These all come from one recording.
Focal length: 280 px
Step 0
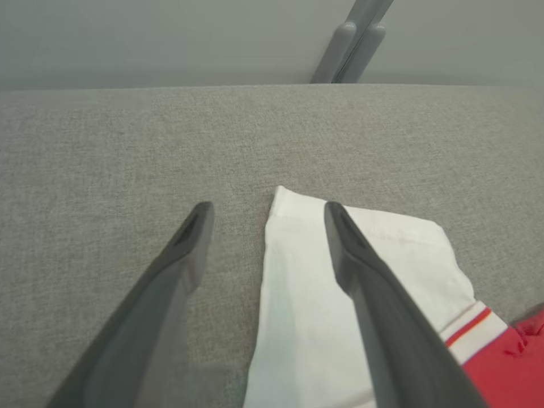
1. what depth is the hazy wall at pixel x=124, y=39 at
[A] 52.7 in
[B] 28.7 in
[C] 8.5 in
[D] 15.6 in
D
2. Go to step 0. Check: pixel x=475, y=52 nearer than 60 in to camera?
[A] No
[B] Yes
B
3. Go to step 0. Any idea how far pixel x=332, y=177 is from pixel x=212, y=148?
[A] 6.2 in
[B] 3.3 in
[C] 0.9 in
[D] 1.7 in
B
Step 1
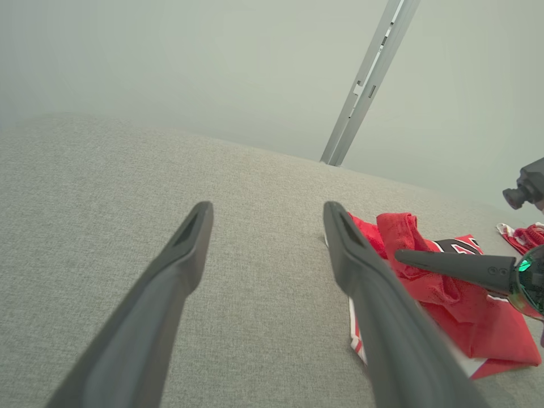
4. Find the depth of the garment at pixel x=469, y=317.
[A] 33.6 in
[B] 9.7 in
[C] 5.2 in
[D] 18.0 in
B
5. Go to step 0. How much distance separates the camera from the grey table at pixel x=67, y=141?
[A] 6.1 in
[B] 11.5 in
A
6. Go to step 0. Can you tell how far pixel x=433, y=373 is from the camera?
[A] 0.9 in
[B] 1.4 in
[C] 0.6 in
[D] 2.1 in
D
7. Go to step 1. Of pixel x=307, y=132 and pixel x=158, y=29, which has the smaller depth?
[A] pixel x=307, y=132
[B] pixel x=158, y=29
B
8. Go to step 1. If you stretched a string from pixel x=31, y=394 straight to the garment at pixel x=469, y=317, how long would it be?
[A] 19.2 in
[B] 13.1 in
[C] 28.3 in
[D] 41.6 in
B
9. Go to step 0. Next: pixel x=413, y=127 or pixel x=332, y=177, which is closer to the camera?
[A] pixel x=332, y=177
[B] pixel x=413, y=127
A
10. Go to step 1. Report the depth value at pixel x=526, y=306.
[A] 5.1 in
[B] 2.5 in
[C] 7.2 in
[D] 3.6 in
C
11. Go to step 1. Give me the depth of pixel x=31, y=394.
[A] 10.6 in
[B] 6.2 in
B
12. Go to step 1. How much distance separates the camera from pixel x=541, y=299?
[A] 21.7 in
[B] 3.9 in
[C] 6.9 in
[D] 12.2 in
C
